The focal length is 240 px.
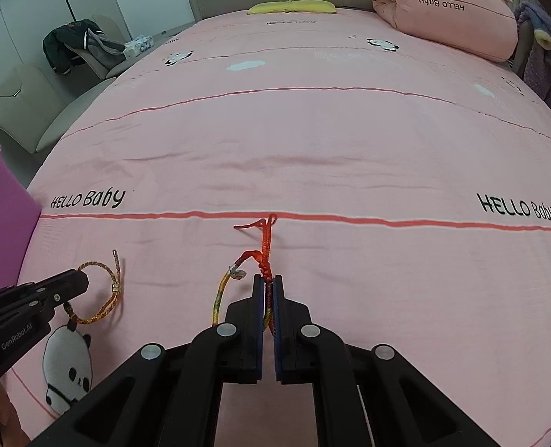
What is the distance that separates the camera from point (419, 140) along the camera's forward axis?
9.38 inches

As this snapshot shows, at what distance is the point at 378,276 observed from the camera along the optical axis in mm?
161

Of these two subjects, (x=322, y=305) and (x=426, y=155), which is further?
(x=426, y=155)

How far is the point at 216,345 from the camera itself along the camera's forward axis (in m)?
0.070

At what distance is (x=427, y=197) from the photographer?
0.193 metres

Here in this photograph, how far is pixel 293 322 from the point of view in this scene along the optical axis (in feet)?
0.294

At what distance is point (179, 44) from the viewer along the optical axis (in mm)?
672

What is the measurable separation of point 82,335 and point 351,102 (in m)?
0.421

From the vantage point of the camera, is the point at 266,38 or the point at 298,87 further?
the point at 266,38

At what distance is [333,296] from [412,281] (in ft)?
0.208

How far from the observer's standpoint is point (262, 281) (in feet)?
0.382

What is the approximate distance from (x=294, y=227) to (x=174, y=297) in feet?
0.365

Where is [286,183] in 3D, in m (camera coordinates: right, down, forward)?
(0.010, -0.036, 0.217)

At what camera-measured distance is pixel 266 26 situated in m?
0.673

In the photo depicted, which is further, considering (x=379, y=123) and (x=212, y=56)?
(x=212, y=56)

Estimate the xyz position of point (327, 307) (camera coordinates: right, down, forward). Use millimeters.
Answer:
(36, 57, 154)

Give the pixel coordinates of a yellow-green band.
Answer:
(264, 244)

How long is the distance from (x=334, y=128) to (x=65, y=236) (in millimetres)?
366
